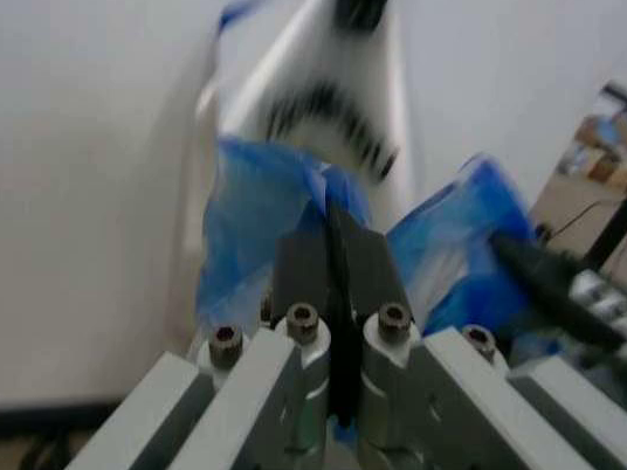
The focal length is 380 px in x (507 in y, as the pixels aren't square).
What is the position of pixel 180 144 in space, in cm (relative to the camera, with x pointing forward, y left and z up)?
(39.5, 14.3, 7.3)

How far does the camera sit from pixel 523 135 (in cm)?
60.9

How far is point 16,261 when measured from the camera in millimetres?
380

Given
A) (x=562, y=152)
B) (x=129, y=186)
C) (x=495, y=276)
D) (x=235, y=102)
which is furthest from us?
(x=562, y=152)

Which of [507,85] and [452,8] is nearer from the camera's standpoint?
[452,8]

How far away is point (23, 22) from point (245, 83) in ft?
0.623

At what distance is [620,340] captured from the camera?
168mm

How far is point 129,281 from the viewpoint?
44.5 cm

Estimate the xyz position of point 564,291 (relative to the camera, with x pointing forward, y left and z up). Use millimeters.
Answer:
(178, -114, -19)

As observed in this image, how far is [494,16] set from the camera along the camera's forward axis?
485mm

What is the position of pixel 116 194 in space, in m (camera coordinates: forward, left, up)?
(0.392, 0.213, 0.032)

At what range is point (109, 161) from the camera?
1.227 feet

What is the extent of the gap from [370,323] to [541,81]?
0.608 metres

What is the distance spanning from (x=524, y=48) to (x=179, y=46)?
0.459m

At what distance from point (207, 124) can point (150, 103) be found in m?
0.078

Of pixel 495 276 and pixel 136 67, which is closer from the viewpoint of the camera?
pixel 495 276

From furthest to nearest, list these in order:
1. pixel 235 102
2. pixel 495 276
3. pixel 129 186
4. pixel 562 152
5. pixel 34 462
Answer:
pixel 562 152, pixel 34 462, pixel 129 186, pixel 235 102, pixel 495 276

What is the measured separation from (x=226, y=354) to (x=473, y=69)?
1.708 ft

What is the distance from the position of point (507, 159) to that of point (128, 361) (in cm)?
61.7

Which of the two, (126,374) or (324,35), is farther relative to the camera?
(126,374)

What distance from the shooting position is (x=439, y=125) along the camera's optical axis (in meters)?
0.531

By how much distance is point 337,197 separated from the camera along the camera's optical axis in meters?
0.129

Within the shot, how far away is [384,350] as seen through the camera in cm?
8.4
